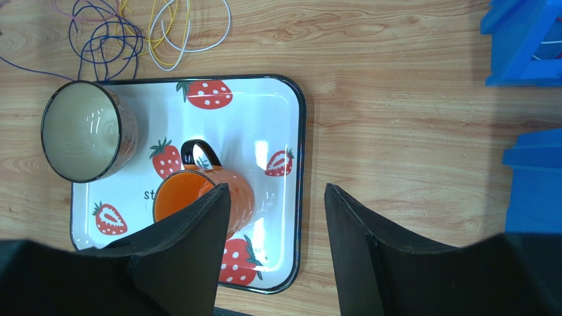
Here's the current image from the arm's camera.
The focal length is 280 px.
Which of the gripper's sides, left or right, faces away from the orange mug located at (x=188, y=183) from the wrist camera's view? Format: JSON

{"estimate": "right"}

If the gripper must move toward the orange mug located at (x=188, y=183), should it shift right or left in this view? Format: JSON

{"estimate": "left"}

